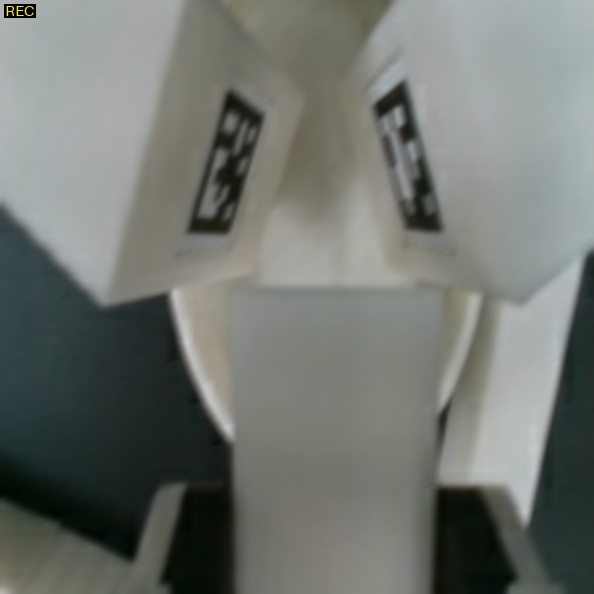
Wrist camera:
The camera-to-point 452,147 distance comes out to 7.8 centimeters.
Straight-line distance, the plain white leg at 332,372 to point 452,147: 3.3 centimeters.
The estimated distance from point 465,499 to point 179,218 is 6.4 centimeters.
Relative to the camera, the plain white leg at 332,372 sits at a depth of 7.4 centimeters.
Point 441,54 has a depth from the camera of 7.5 centimeters.
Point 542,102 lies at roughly 6.5 centimeters from the camera.
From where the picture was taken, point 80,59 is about 7.0 centimeters away.
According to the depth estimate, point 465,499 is 8.0 centimeters from the camera.
